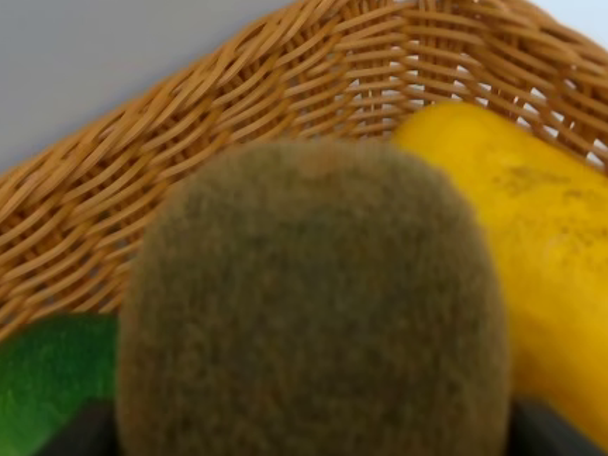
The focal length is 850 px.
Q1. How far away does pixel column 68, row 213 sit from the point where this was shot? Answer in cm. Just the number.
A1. 26.3

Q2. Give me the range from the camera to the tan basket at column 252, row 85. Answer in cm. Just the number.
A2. 29.3

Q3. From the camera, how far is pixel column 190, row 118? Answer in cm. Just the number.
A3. 28.0

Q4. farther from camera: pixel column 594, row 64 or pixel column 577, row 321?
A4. pixel column 594, row 64

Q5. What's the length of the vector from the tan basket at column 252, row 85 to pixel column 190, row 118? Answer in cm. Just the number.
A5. 2.7

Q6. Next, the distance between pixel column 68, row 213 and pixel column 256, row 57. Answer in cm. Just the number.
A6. 8.3

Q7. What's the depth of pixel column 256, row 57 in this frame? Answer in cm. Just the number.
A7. 29.0

